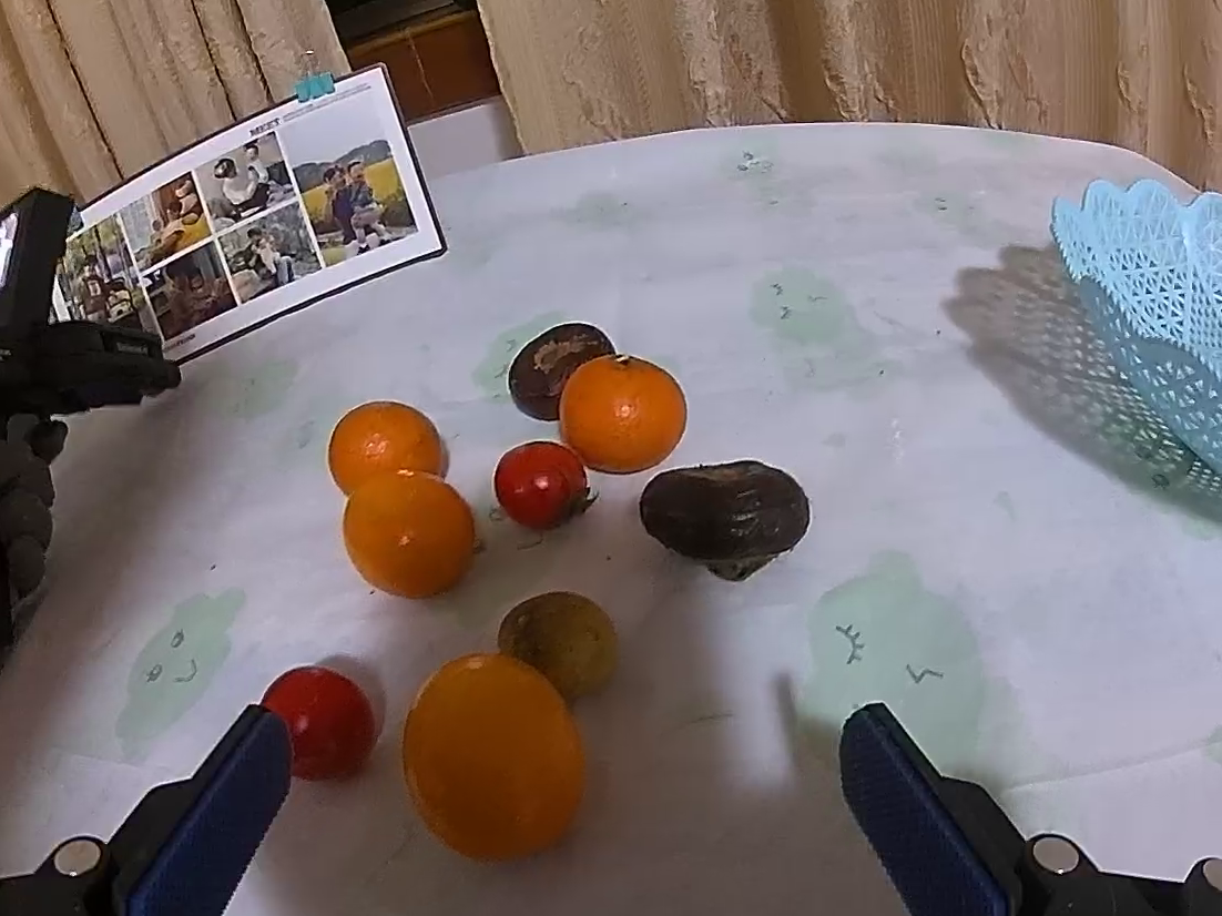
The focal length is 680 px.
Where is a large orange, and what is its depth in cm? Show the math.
Pixel: (408, 528)
Endpoints: (343, 535), (475, 535)
Apparent size = 475 - 343 = 132 px
Actual size ~ 3.8 cm
Depth = focal length * actual size / apparent size = 680 * 3.8 / 132 = 19.6 cm
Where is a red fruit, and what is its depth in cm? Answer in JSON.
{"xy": [328, 718], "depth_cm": 15.2}
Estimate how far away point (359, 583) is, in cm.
21.0
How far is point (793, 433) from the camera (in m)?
0.212
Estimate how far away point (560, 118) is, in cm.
64.5
